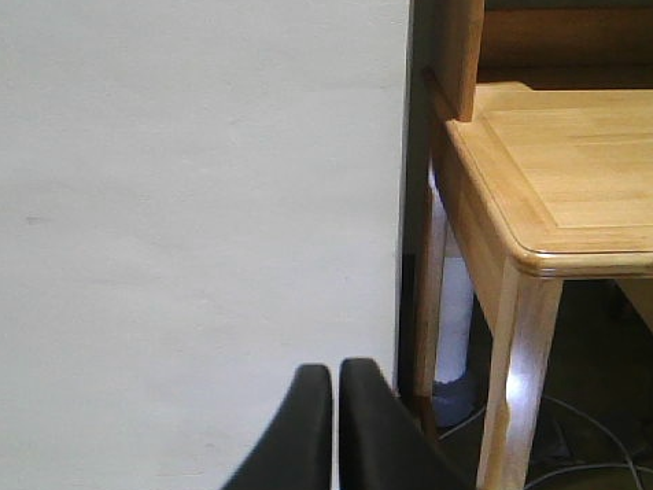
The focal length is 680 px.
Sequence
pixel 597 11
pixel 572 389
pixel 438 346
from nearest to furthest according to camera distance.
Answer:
pixel 597 11, pixel 438 346, pixel 572 389

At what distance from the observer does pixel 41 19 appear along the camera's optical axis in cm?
72.7

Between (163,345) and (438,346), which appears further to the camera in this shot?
(438,346)

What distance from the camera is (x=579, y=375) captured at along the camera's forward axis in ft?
4.955

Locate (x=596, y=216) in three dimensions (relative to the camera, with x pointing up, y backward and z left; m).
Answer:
(0.025, -0.594, -0.236)

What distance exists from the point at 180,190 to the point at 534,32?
547 millimetres

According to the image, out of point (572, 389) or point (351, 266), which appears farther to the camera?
point (572, 389)

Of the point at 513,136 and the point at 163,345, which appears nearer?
the point at 513,136

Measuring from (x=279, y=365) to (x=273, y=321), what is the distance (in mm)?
78

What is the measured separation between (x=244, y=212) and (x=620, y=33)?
23.44 inches

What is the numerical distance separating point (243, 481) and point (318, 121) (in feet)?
2.405

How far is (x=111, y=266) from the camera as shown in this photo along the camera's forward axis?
2.899 feet

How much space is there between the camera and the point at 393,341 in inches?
37.77

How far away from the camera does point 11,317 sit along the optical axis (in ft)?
3.016

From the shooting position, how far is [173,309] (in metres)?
0.921

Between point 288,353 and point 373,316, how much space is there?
134 mm

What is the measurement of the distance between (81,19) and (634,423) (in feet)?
4.135

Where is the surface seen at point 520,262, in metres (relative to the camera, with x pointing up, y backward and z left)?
(-0.015, -0.555, -0.159)

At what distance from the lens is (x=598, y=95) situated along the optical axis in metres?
0.870

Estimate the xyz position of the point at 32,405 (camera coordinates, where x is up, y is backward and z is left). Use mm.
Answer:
(-233, -996, 426)

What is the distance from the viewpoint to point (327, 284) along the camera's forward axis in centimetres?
90.9

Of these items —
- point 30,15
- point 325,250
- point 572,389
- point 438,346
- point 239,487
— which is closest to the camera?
point 239,487

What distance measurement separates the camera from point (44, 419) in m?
1.010
